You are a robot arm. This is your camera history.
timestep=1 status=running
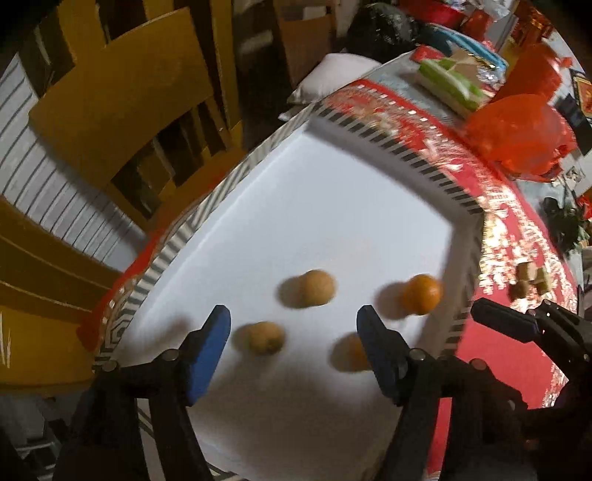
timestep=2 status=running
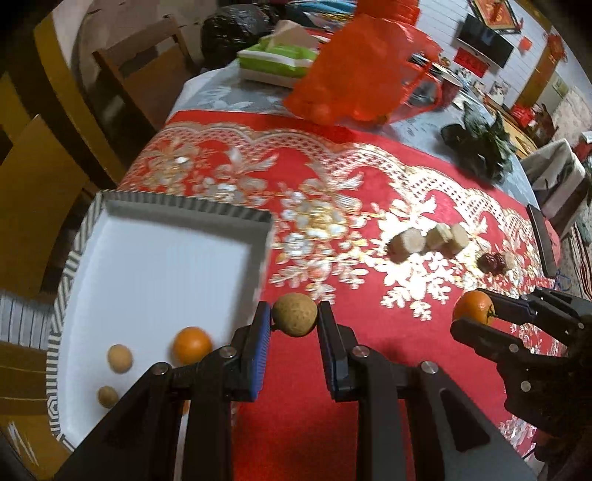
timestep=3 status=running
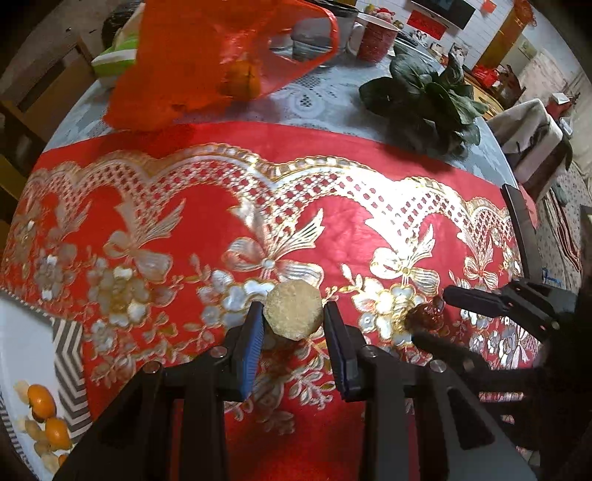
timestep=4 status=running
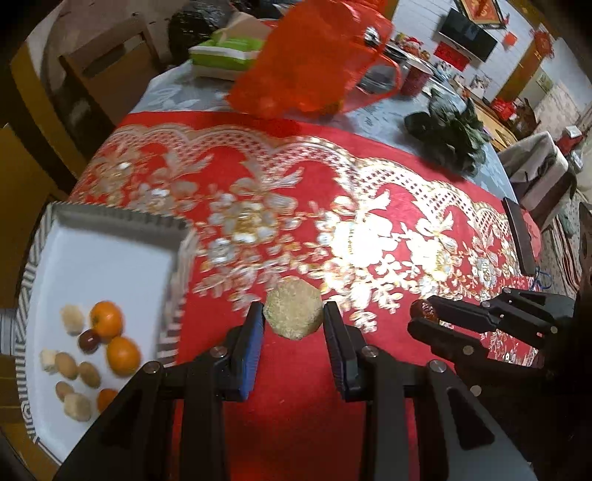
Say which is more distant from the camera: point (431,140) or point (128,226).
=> point (431,140)
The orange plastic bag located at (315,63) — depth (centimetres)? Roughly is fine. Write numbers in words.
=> nineteen centimetres
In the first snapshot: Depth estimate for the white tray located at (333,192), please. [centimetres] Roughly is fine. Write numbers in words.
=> twenty centimetres
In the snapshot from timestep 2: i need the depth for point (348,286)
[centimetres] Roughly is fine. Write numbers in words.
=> twenty centimetres
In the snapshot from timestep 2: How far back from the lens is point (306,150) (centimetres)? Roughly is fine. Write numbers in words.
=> twenty-seven centimetres
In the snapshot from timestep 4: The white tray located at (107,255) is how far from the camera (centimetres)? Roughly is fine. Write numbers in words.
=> eighteen centimetres
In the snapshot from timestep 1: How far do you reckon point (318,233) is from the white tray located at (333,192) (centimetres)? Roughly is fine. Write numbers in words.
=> five centimetres
